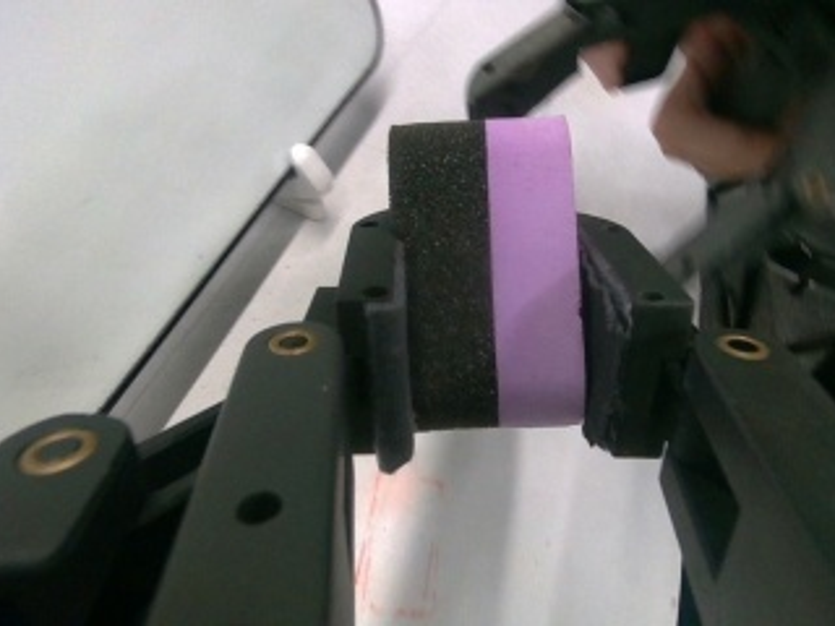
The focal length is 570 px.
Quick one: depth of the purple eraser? 11 cm.
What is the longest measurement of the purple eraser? 6 cm.
